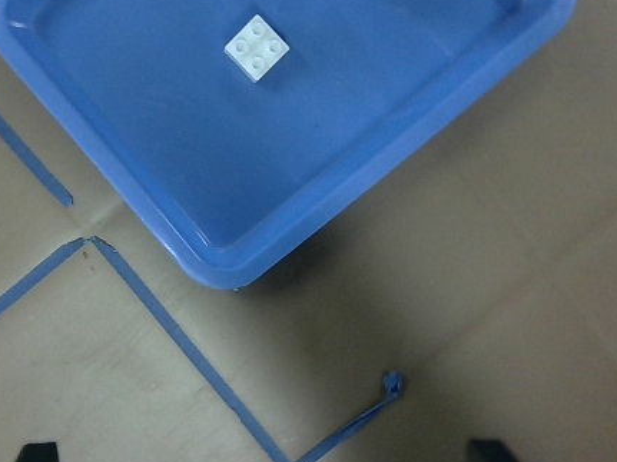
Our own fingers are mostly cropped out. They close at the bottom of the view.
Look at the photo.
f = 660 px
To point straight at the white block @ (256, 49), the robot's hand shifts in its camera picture up.
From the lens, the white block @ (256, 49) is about 0.457 meters away.
